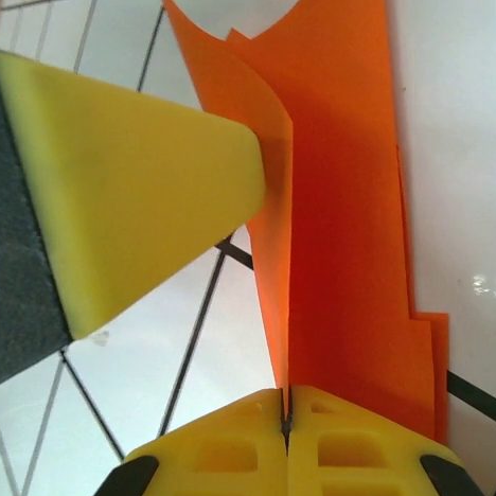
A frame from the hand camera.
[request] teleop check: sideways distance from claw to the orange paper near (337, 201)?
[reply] right: 1.3 cm
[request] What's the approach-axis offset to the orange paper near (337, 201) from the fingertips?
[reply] 3.6 cm
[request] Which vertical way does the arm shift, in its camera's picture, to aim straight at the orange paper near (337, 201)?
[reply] up
